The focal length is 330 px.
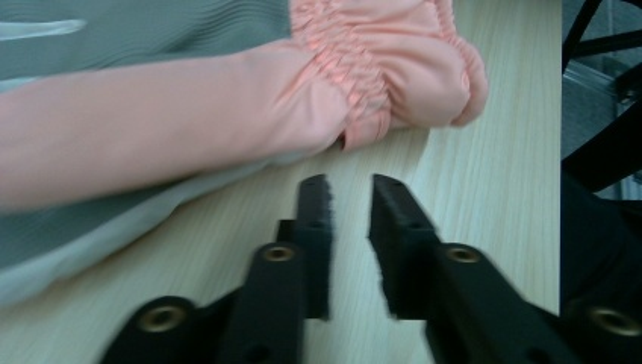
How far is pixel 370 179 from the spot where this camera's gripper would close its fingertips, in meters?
0.039

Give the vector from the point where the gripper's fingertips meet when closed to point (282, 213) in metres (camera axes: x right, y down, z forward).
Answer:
(-0.026, 0.005, 0.022)

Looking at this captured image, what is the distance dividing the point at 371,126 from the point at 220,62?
6.1cm

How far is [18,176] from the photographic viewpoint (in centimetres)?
7.8

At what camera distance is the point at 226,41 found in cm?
12.2

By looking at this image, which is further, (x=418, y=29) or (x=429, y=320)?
(x=418, y=29)

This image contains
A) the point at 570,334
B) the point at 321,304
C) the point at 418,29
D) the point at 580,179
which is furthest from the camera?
the point at 580,179

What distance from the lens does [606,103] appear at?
1.184 metres

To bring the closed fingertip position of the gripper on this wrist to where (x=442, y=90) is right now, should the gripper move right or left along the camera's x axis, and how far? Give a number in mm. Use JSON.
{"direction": "right", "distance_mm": 36}

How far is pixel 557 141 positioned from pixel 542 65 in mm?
52

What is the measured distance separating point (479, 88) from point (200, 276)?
0.129m

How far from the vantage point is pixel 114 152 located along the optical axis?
86 mm

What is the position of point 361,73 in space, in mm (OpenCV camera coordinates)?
(15, -40, 120)

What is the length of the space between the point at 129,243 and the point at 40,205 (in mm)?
39

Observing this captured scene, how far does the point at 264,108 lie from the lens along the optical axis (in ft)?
0.334

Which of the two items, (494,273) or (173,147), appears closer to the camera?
(494,273)

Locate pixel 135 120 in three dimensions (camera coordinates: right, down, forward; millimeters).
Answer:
(-50, -17, 88)

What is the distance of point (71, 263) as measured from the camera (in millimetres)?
99

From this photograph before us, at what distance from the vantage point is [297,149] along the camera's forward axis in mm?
112

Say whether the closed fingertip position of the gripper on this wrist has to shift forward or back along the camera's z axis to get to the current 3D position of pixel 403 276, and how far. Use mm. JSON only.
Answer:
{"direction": "back", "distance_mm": 36}

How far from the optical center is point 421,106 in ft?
0.415

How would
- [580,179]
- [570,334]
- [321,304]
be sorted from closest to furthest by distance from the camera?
[570,334] → [321,304] → [580,179]

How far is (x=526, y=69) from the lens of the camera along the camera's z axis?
19.5 centimetres

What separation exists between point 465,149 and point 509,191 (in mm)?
30

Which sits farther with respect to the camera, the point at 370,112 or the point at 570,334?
the point at 370,112

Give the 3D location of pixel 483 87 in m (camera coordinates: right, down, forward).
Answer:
(0.064, -0.038, 0.130)

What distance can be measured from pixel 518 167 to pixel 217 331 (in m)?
0.165
